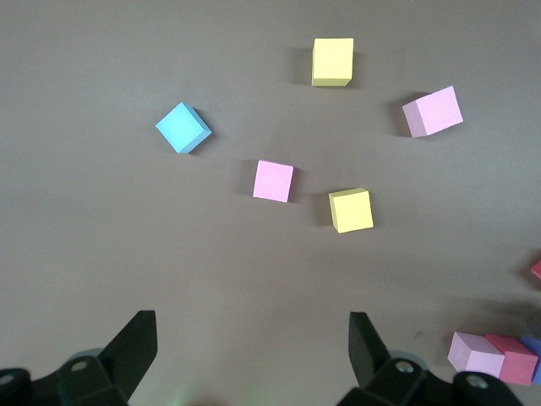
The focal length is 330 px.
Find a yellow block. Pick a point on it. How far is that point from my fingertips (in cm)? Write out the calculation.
Where the fingertips would meet: at (252, 330), depth ≈ 16.4 cm
Yellow block: at (333, 52), depth ≈ 51.4 cm
Ahead = object depth − fingertip depth = 51.4 − 16.4 = 35.0 cm
Right of the fingertips ≈ 10.6 cm
Down from the fingertips ≈ -30.5 cm
Straight-line distance = √(ahead² + right² + down²) = √(35.0² + 10.6² + (-30.5)²) = 47.6 cm
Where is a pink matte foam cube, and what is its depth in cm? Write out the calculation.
Pixel: (433, 113)
Opposite edges: (426, 96), (440, 130)
Apparent span = √((440 − 426)² + (130 − 96)²) = 37 px
Physical span ≈ 6.0 cm
Distance from the camera = focal length × physical span ÷ apparent span = 330 × 6.0 ÷ 37 = 53.5 cm
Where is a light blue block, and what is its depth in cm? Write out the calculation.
Pixel: (183, 127)
Opposite edges: (170, 112), (197, 145)
Apparent span = √((197 − 170)² + (145 − 112)²) = 43 px
Physical span ≈ 6.9 cm
Distance from the camera = focal length × physical span ÷ apparent span = 330 × 6.9 ÷ 43 = 53.0 cm
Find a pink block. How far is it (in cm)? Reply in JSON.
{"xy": [521, 361], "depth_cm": 59.2}
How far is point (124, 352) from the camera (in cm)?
11.8
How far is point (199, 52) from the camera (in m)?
0.583
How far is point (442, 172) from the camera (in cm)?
59.9
